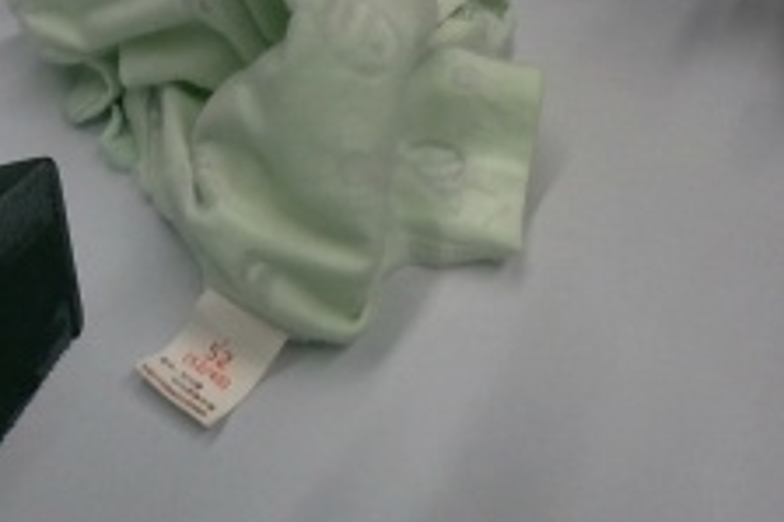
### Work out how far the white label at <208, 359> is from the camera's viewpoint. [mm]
Approximately 156 mm.

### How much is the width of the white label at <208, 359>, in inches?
That'd be about 1.0 in.

